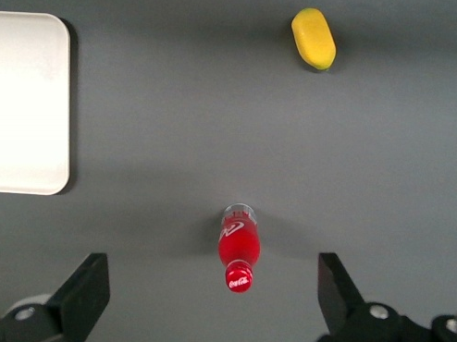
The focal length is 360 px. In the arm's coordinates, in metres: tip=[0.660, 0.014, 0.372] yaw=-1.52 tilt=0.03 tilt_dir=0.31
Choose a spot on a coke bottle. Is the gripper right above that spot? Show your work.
Coke bottle: at (239, 238)
Where the gripper would land: (229, 148)
Error right in the picture ≈ 0.013 m
Error up in the picture ≈ -0.092 m
Picture right, in the arm's axes = (cos(yaw), sin(yaw)) = (cos(-1.52), sin(-1.52)) = (0.051, -0.999)
Picture up, in the arm's axes = (-sin(yaw), cos(yaw)) = (0.999, 0.051)
Move = error right × picture right + error up × picture up = 0.013 × (0.051, -0.999) + (-0.092) × (0.999, 0.051) = (-0.091, -0.018) m
Goal = tip + move = (0.660, 0.014) + (-0.091, -0.018) = (0.569, -0.004) m
Length of the move = √((-0.091)² + (-0.018)²) = 0.093 m
Lined up (within 0.02 m)? 0.093 ≥ 0.02, so no
